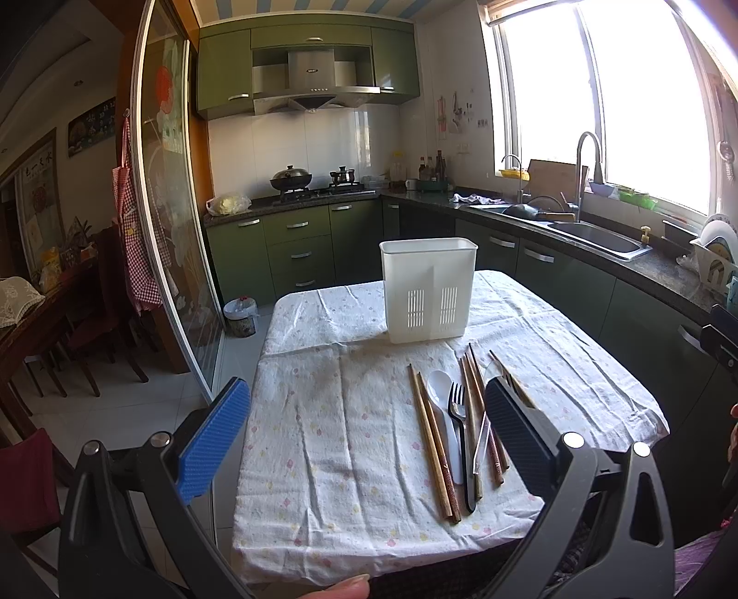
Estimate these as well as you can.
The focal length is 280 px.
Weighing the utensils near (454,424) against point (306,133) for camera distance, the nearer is the utensils near (454,424).
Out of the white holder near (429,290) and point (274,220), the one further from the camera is point (274,220).
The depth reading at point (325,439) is thirty centimetres.
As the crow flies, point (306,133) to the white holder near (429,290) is two hundred twenty-six centimetres.
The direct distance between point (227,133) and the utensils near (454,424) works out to two hundred fifty centimetres.
